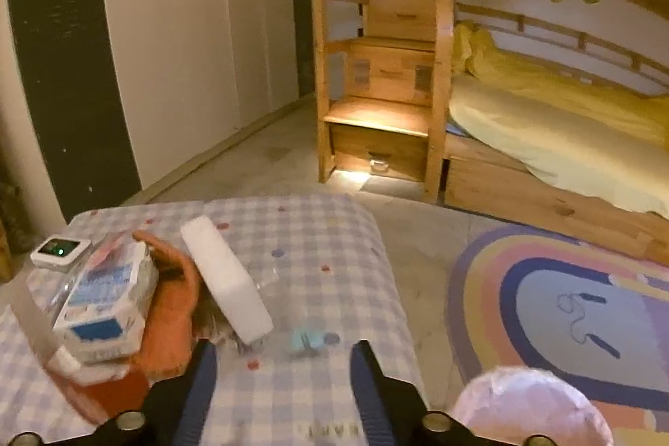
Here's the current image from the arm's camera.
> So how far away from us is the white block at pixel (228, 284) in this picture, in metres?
It's about 0.256 metres away.
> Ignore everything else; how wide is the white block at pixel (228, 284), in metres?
Somewhere near 0.030 metres.
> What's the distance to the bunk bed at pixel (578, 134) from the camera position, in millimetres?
Roughly 997 millimetres.
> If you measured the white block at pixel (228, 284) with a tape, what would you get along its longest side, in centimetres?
Around 11.8 centimetres long.
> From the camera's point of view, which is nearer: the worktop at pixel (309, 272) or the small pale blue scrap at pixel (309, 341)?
The small pale blue scrap sits closer.
